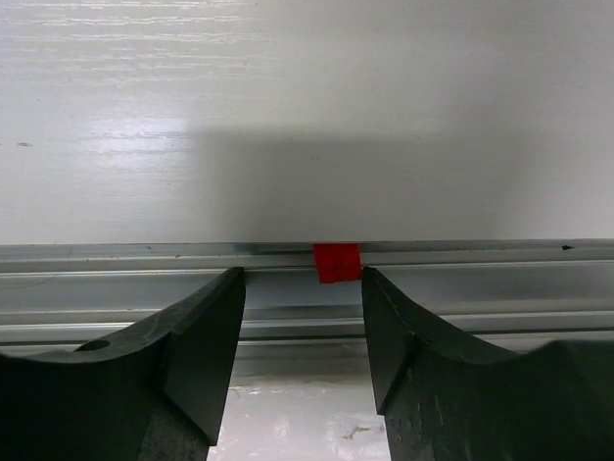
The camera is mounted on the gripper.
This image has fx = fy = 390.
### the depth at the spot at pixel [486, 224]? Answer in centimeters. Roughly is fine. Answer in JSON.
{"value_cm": 12}

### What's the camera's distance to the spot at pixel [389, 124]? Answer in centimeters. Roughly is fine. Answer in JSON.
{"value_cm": 10}

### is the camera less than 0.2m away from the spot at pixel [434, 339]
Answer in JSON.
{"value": true}

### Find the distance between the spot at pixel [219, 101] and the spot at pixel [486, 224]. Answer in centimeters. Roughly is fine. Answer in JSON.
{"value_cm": 8}

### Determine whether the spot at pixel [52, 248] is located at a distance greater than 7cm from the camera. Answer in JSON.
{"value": true}

